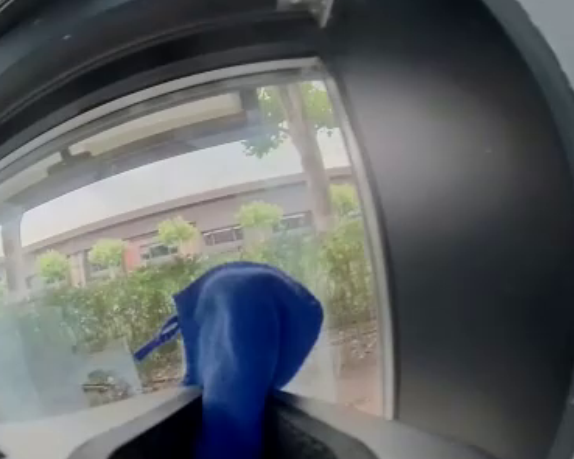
point (77,101) vs the crumpled blue fabric cloth near (241,325) closest	the crumpled blue fabric cloth near (241,325)
farther one between point (322,97) and point (433,195)	point (322,97)
point (363,70) depth estimate	0.138 m
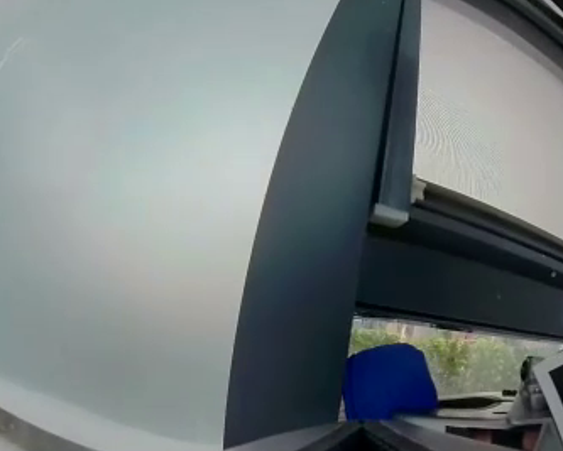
point (430,206) vs point (546,448) closest	point (546,448)
farther one between the blue cloth near (389,379) and point (465,235)	point (465,235)
the post near (327,193) depth estimate	0.192 m
